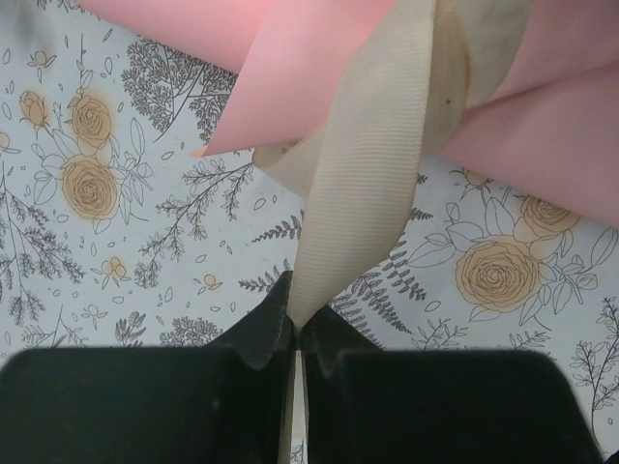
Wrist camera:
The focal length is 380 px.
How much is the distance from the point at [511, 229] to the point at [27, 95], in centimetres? Looks like 28 cm.
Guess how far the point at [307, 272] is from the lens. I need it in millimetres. Depth: 91 mm.
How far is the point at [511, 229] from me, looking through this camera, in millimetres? It's roughly 184 mm from the lens.
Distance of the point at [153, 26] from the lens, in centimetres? Depth: 14 cm.
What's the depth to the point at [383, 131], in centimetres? About 8 cm.
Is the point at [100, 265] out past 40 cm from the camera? no
